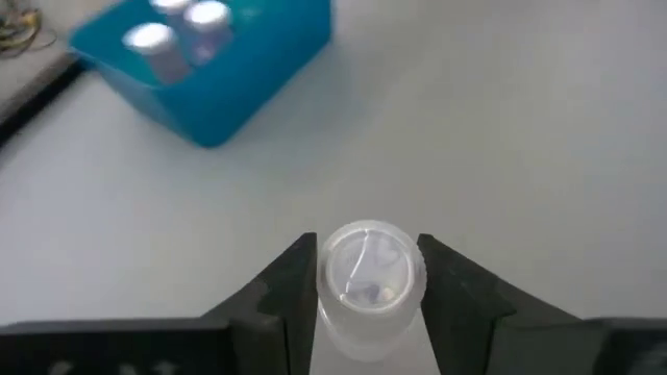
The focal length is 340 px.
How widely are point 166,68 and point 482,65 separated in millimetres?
241

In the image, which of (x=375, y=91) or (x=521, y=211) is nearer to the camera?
(x=521, y=211)

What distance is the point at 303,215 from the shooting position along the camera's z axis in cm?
21.8

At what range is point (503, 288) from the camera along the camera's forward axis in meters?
0.07

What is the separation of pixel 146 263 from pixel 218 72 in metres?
0.14

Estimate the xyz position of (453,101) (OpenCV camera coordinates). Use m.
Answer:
(0.086, -0.065, 0.247)

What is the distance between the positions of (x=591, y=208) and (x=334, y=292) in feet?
0.59

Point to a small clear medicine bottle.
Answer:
[367, 273]

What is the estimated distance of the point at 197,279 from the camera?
210 mm

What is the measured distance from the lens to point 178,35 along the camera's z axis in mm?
260

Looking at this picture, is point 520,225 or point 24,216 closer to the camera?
point 520,225

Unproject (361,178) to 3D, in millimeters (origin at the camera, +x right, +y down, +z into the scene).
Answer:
(16, -8, 223)

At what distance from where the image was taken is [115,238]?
234 mm

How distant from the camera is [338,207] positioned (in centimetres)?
21.6

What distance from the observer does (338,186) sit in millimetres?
223

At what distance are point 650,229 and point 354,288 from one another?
188mm

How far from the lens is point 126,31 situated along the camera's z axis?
27.7 centimetres

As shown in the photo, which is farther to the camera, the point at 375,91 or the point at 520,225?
the point at 375,91
